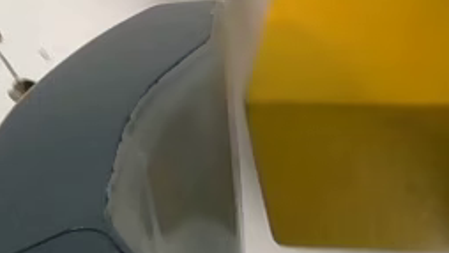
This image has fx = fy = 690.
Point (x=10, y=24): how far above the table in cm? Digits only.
0.0
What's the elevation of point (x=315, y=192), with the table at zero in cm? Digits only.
4.5
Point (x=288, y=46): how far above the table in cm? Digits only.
2.6
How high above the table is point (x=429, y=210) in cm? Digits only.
4.5
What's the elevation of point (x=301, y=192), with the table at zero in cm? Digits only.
4.5
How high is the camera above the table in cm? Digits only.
12.9
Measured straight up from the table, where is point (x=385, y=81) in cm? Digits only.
3.8
